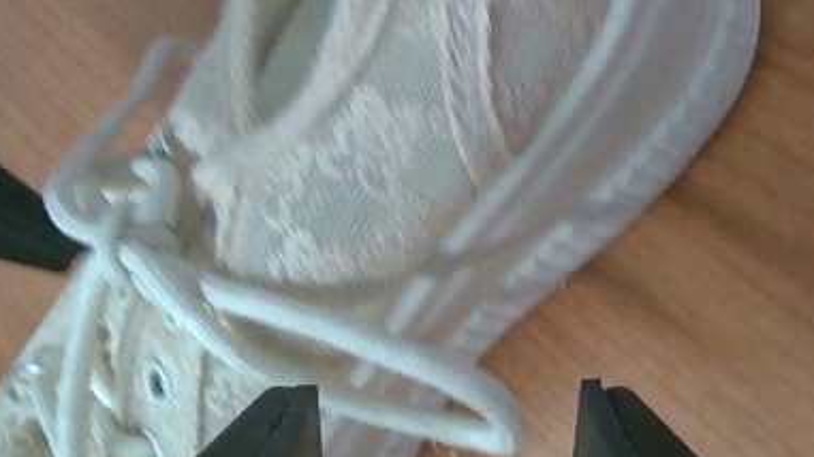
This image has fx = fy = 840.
In pixel coordinates, is x of the sneaker at (486, 37) minus x of the sole at (656, 86) negative or positive? -> negative
A cursor meant for the sneaker at (486, 37) was placed on the sole at (656, 86) by mistake. Which direction, as seen in this photo, corrects it: right or left? -> left
